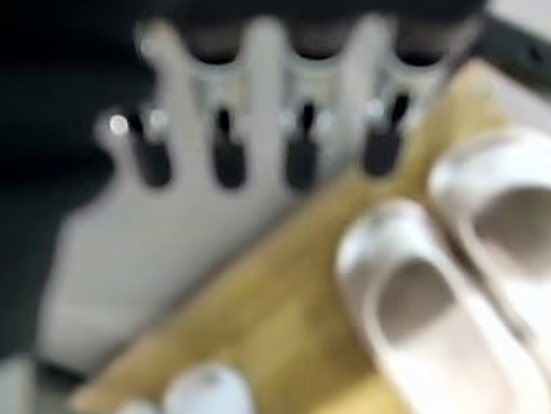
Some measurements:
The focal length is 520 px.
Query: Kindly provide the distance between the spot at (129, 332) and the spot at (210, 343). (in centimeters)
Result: 10.3 centimeters
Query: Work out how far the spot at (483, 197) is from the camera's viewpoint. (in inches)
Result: 13.9 inches
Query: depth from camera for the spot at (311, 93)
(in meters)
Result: 0.150 meters
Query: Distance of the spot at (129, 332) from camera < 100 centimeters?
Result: Yes
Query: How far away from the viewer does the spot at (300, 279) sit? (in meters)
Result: 0.528 meters
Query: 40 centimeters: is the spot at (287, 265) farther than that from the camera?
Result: Yes
